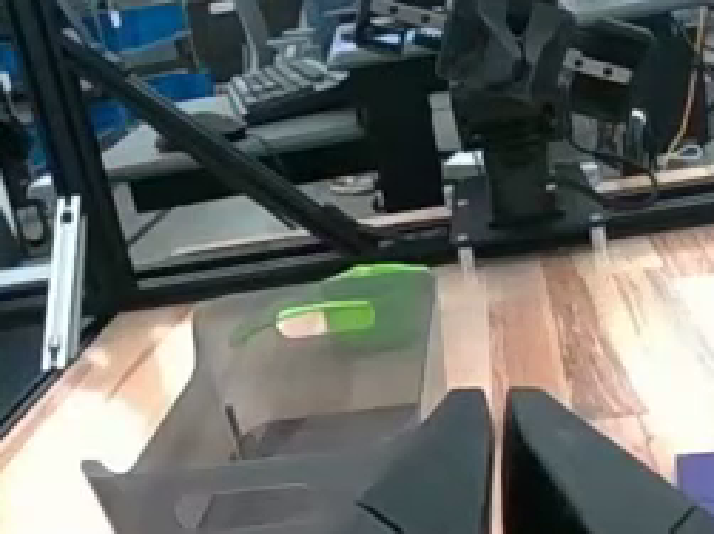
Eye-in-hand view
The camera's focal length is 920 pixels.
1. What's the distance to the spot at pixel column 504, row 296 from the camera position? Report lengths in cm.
67.4 centimetres.
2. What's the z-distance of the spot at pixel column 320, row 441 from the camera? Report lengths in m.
0.522 metres.
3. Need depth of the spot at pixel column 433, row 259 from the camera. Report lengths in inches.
30.3 inches.
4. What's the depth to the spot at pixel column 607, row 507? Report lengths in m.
0.072 metres.
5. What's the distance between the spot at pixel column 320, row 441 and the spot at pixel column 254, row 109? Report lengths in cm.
80.2 centimetres.
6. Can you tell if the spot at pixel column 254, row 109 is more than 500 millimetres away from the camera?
Yes.
